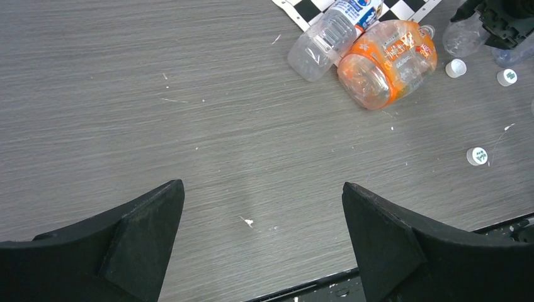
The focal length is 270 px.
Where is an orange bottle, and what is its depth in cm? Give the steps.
Pixel: (388, 62)
Edge pixels: (364, 33), (416, 87)
Apparent size = sqrt((416 - 364)^2 + (87 - 33)^2) = 75 px
Physical size ≈ 11.4 cm
Distance from the camera = focal length * physical size / apparent size = 270 * 11.4 / 75 = 41.0 cm
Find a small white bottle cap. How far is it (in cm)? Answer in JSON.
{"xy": [477, 154], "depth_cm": 45.2}
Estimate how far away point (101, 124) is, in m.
0.374
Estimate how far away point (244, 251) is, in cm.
37.2
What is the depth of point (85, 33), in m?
0.395
